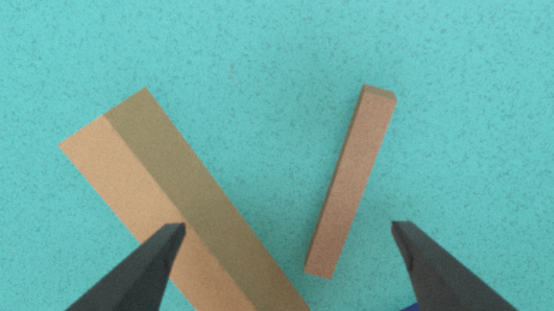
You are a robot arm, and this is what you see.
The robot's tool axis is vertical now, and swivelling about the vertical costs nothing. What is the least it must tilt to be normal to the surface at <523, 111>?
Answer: 0°
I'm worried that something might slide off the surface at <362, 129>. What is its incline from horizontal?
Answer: 0°
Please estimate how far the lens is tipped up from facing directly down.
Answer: 25°
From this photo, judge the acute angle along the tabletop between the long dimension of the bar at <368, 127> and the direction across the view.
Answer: 76°
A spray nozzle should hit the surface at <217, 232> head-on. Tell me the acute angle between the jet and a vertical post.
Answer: 90°
